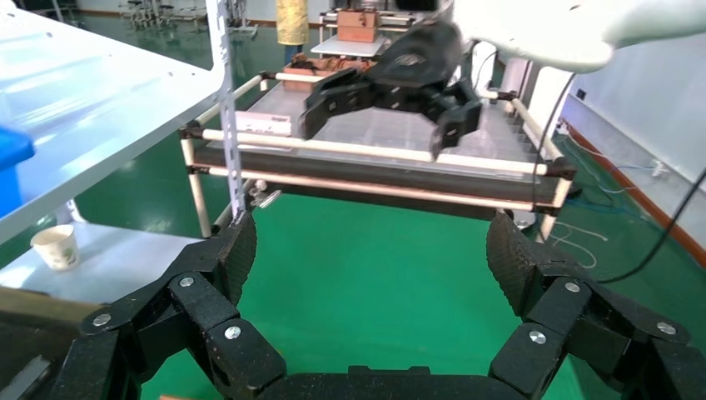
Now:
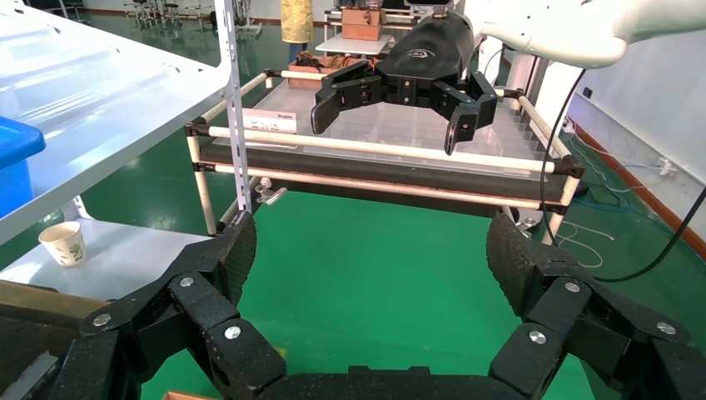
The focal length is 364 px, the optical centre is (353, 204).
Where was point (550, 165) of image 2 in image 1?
[542, 167]
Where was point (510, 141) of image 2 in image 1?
[504, 143]
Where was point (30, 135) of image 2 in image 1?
[20, 141]
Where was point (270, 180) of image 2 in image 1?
[266, 182]
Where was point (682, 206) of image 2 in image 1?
[672, 206]
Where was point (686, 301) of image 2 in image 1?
[678, 301]
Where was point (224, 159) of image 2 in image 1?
[218, 162]
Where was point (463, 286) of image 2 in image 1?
[456, 288]
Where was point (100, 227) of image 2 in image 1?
[93, 230]
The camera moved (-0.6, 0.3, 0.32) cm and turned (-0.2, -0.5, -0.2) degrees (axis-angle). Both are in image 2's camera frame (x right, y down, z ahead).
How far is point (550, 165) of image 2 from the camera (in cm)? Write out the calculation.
In image 1: (542, 167)
Lens distortion: small
With the camera's turn undone = (542, 167) rotated by (0.2, 0.5, 0.2) degrees = (546, 166)
Shift in x = 546 - 550 = -4 px, too small to triangulate
Depth by eye ≈ 88.8 cm
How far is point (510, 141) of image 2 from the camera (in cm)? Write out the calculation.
In image 1: (504, 143)
Lens distortion: small
With the camera's turn undone = (504, 143) rotated by (0.2, 0.5, 0.2) degrees = (508, 142)
Shift in x = 508 - 510 = -2 px, too small to triangulate
Depth by eye ≈ 115.2 cm
